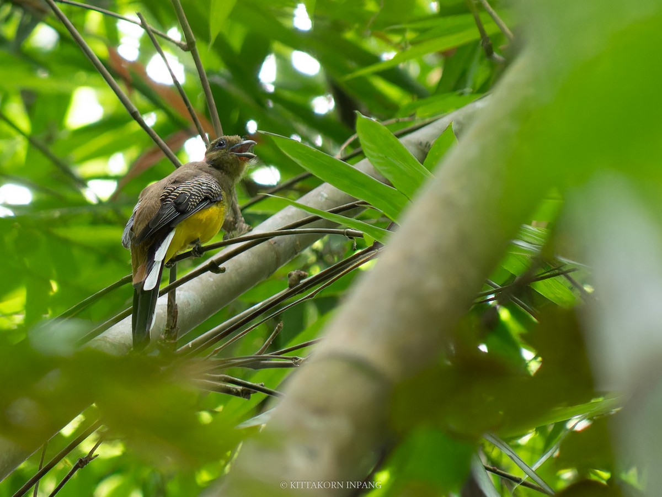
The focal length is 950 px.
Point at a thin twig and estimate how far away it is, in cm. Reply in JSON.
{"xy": [272, 234], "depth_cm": 79.9}
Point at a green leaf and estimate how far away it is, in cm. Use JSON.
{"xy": [421, 51], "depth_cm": 111.6}
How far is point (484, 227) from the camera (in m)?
0.486
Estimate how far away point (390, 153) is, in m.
0.717
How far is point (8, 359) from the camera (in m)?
0.534
